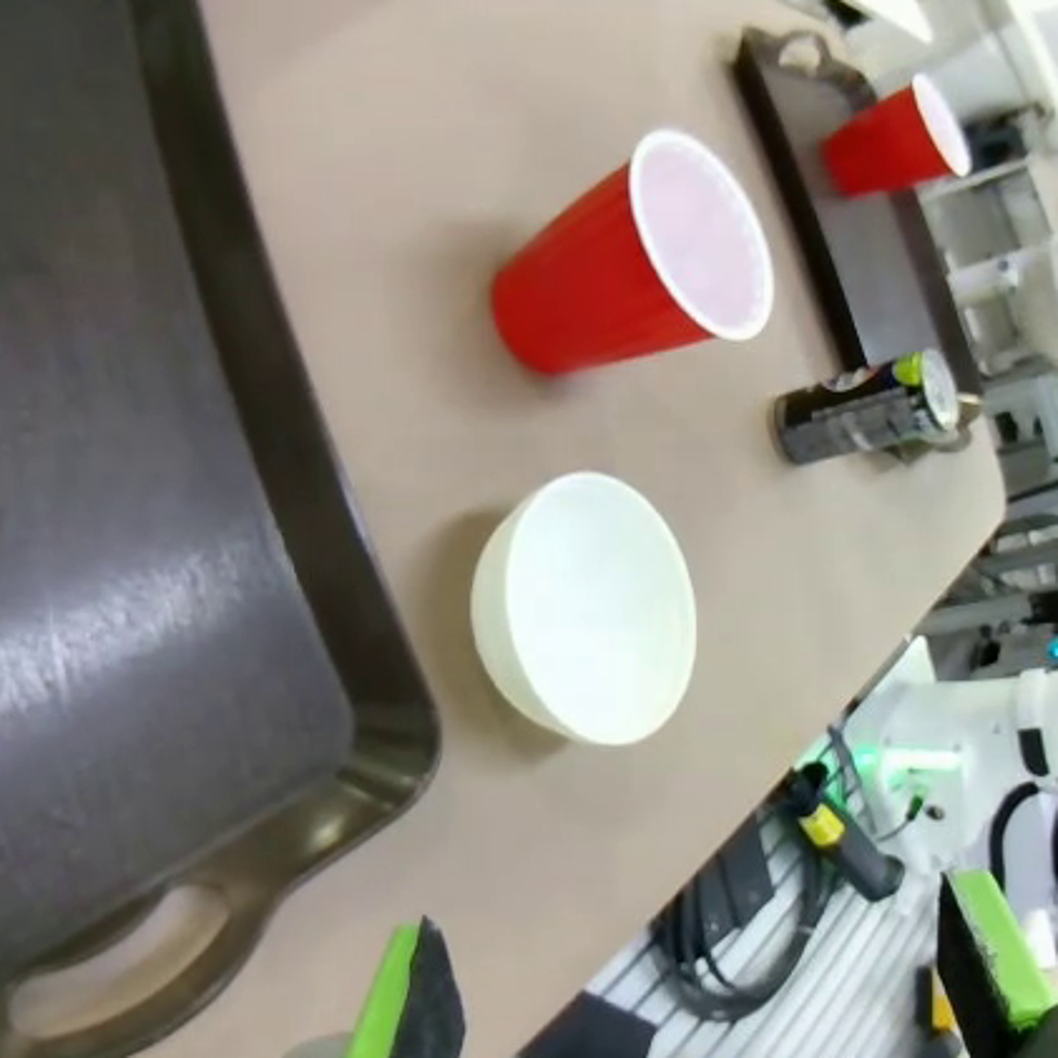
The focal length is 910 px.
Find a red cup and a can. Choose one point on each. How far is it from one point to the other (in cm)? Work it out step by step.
Red cup: at (652, 262), depth ≈ 34.1 cm
Can: at (893, 403), depth ≈ 53.6 cm
Offset across the image ≈ 14.7 cm
Depth offset = 53.6 − 34.1 = 19.5 cm
Total distance = √(offset across the image² + depth offset²) = √(14.7² + 19.5²) = 24.4 cm
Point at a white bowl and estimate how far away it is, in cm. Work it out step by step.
Location: (581, 589)
Edges: (584, 473), (584, 740)
Span in the image = 740 − 473 = 267 px
Actual span ≈ 10.8 cm
Depth = focal length × actual span ÷ span in the image = 910 × 10.8 ÷ 267 = 36.8 cm
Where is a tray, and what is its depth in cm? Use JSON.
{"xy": [139, 684], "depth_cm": 25.6}
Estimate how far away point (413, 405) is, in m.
0.368
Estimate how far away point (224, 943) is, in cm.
23.9
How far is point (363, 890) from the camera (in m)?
0.309
